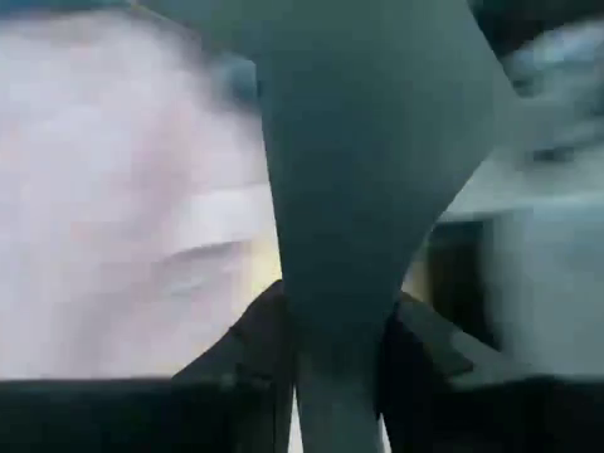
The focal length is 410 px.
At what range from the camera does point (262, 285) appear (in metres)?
0.46

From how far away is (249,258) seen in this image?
0.46m

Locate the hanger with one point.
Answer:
(329, 302)

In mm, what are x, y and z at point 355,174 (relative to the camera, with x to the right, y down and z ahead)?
(11, -10, 81)

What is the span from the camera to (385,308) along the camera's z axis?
0.280 feet

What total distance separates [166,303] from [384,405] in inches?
11.21

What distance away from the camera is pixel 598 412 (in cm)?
3.6

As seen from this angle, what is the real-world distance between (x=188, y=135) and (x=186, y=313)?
181 mm

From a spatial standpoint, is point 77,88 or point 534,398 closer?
point 534,398

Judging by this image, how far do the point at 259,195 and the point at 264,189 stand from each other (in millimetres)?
12

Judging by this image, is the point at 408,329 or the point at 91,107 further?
the point at 91,107

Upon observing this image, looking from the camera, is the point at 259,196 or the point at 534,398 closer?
the point at 534,398

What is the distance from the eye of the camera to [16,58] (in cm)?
33.1

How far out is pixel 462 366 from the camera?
62 mm

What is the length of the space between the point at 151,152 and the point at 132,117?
0.126ft

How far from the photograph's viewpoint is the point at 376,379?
0.293ft

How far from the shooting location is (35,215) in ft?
0.96

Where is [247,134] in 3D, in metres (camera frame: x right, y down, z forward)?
(-0.065, -0.108, 0.477)
